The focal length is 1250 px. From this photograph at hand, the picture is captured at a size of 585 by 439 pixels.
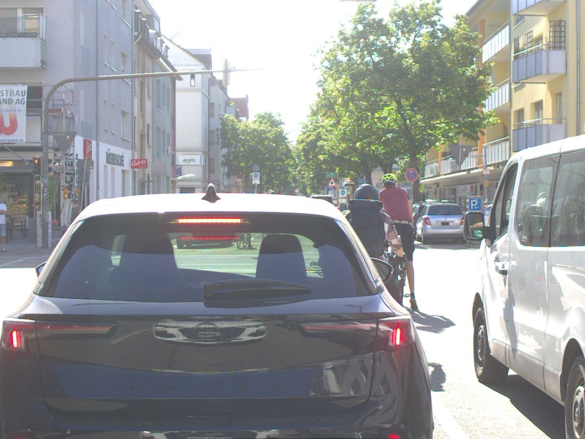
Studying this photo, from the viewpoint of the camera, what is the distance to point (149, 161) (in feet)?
205

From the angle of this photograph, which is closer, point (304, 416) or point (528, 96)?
point (304, 416)

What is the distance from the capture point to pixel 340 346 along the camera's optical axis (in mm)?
4565

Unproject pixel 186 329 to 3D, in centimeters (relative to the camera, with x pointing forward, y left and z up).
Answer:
(453, 38, -39)

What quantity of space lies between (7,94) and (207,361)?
1632 inches

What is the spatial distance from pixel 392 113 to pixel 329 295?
56037mm

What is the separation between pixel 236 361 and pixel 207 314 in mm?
227

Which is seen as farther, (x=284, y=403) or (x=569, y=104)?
(x=569, y=104)

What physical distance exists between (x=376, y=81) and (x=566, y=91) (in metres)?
9.83

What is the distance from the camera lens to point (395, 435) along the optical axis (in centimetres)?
464

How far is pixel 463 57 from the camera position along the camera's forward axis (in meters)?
58.8

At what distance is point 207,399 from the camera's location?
14.8ft

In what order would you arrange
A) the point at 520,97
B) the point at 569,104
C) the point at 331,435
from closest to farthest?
the point at 331,435 < the point at 569,104 < the point at 520,97

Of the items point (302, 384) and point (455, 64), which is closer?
point (302, 384)

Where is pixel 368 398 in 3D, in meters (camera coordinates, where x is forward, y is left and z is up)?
(4.59, -0.28, -0.65)

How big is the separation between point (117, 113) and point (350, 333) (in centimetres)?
5137

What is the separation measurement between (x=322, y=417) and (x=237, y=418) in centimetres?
31

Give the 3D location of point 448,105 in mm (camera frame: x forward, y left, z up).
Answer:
(53307, -6630, 4838)

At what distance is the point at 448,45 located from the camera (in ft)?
175

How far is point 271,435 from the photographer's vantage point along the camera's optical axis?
4481mm

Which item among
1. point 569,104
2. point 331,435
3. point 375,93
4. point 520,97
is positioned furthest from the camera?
point 520,97

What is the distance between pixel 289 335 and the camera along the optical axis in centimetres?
445

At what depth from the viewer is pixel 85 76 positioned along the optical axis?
46917 millimetres
